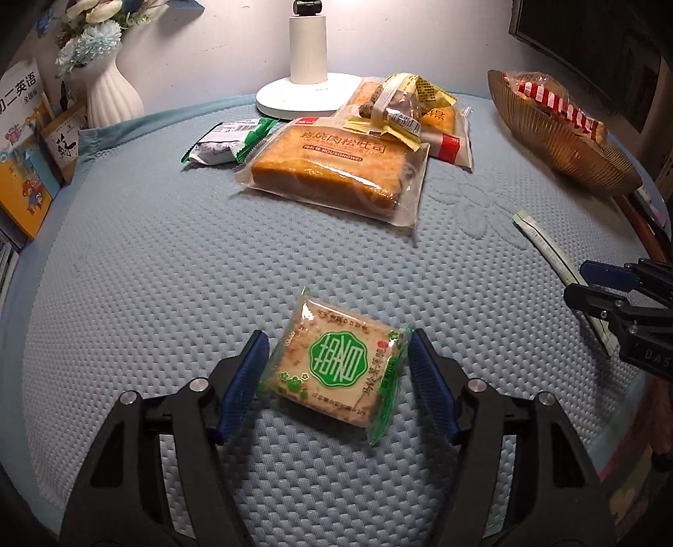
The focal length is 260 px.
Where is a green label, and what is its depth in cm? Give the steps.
Pixel: (337, 354)
Opposite edges: (310, 360), (366, 358)
Size in pixels = sqrt((366 - 310)**2 + (360 - 358)**2) = 56 px
True size ~ 2.2 cm
Distance from the camera = focal length * true size / size in pixels = 260 * 2.2 / 56 = 10.2 cm
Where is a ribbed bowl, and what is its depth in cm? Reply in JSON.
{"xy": [529, 128], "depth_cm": 18.5}
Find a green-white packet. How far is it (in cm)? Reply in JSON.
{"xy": [227, 143], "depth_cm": 18.4}
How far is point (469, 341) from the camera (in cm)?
11.9
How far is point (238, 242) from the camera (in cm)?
15.2
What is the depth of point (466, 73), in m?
0.344
